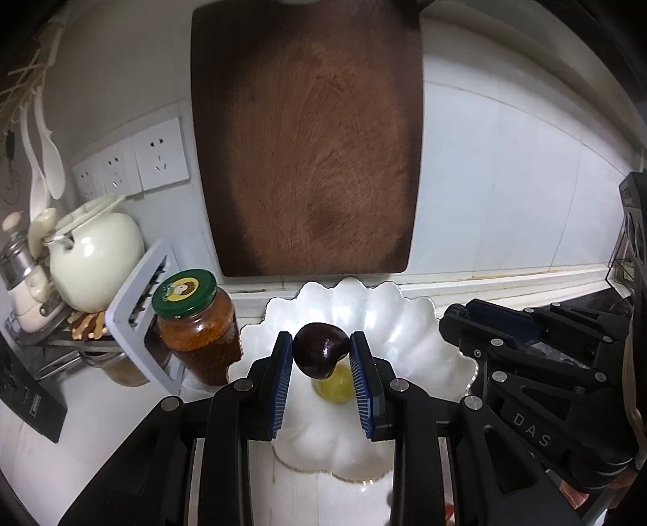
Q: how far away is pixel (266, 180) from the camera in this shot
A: Approximately 27.1 cm.
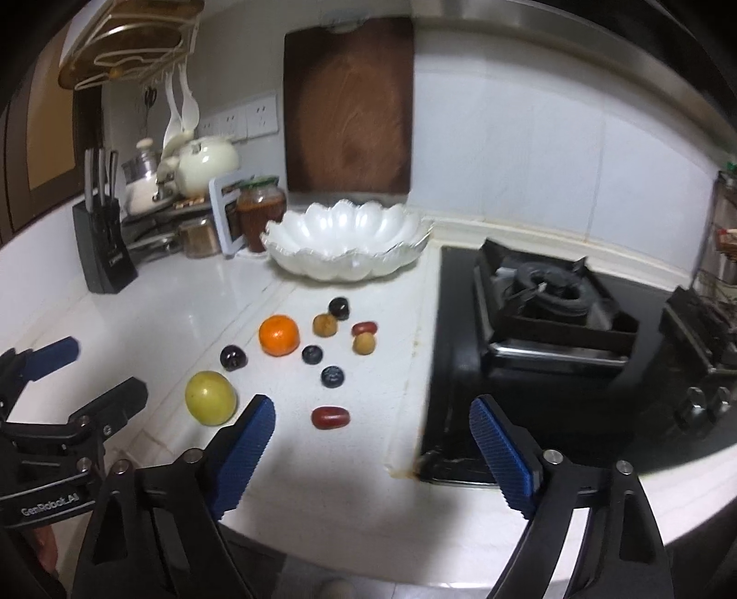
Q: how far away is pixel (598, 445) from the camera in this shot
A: Approximately 17.6 cm.
